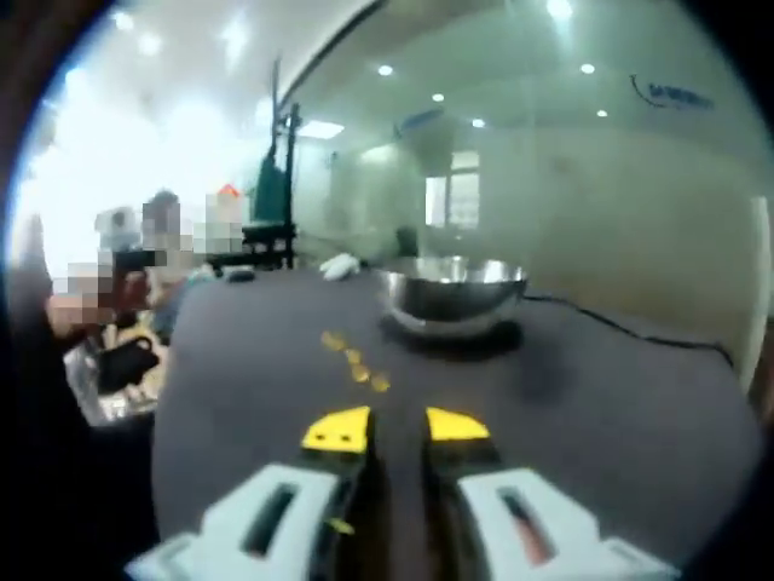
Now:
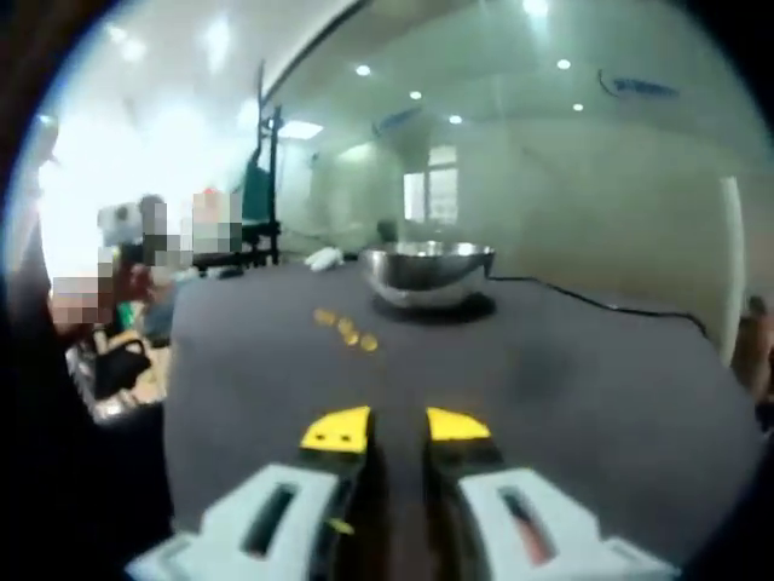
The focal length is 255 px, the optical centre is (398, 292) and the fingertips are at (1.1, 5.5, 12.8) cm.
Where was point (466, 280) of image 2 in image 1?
[492, 308]
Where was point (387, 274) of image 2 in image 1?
[405, 298]
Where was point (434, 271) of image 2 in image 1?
[459, 299]
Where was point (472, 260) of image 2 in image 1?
[503, 288]
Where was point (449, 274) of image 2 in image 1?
[476, 303]
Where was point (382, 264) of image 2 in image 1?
[399, 287]
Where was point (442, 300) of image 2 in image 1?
[465, 330]
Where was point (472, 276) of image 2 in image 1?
[502, 306]
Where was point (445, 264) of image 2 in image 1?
[472, 292]
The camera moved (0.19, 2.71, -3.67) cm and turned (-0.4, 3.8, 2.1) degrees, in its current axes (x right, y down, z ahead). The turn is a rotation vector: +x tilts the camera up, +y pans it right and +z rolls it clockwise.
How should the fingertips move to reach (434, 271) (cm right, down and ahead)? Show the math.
Same point in image 1: (459, 299)
Lens distortion: small
Corrected for the turn = (459, 299) rotated by (0.4, -3.8, -2.1) degrees = (442, 295)
Parallax in y = 295 - 271 = 24 px
Pixels from centre = 295 - 292 = 3 px
Depth = (focal length * move down - pixels from centre * move ahead) / parallax = (255 * 2.71 - 3 * (-3.67)) / 24 = (691.05 - (-11.01)) / 24 = 702.06 / 24 = 29.3 cm
Right of the camera = (x - centre x) * depth / focal length = (434 - 398) * 29.3 / 255 = 4.1 cm
Down from the camera = (y - centre y) * depth / focal length = (271 - 292) * 29.3 / 255 = -2.4 cm
Offset = (right, down, depth) - fingertips = (4.1, -2.4, 29.3) - (1.1, 5.5, 12.8) = (3.0, -7.9, 16.5) cm
Is that point where the fingertips would close? no
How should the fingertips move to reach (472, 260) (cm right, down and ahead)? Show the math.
Same point in image 1: (503, 288)
Lens distortion: small
Corrected for the turn = (503, 288) rotated by (0.4, -3.8, -2.1) degrees = (483, 283)
Parallax in y = 283 - 260 = 23 px
Pixels from centre = 283 - 292 = -9 px
Depth = (focal length * move down - pixels from centre * move ahead) / parallax = (255 * 2.71 - (-9) * (-3.67)) / 23 = (691.05 - 33.03) / 23 = 658.02 / 23 = 28.6 cm
Right of the camera ≈ 8.6 cm
Down from the camera ≈ -3.7 cm
Offset = (right, down, depth) - fingertips = (8.6, -3.7, 28.6) - (1.1, 5.5, 12.8) = (7.5, -9.2, 15.8) cm
Is that point where the fingertips would close? no
